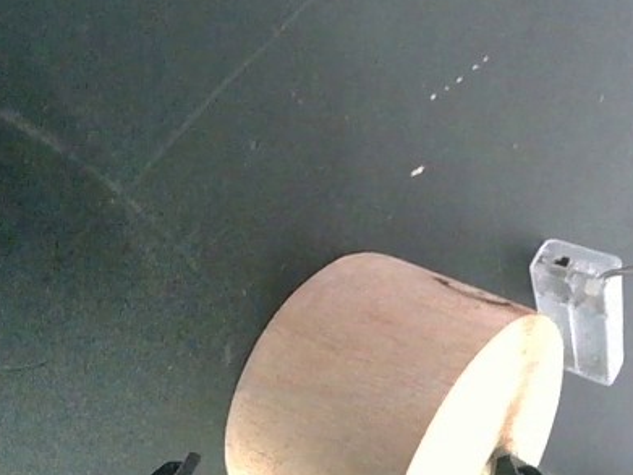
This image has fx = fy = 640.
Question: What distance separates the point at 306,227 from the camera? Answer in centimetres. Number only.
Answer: 15.3

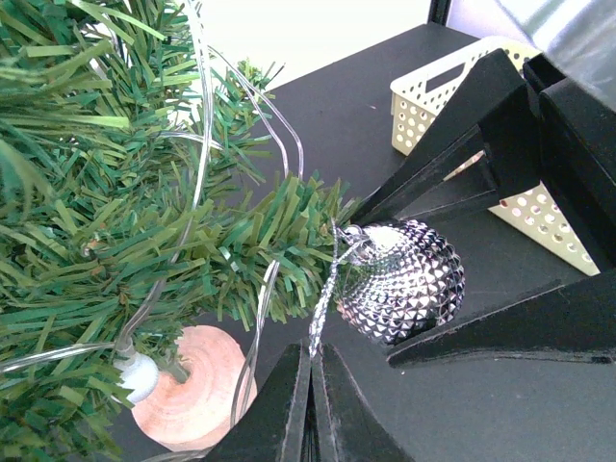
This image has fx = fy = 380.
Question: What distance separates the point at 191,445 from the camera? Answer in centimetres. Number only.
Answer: 24.4

